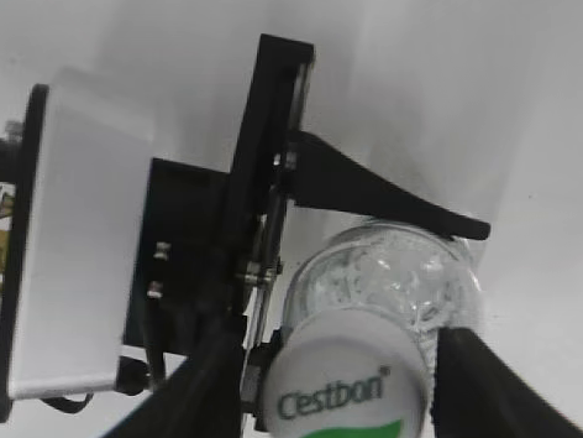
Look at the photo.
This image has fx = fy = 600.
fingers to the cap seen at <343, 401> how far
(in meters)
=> 0.013m
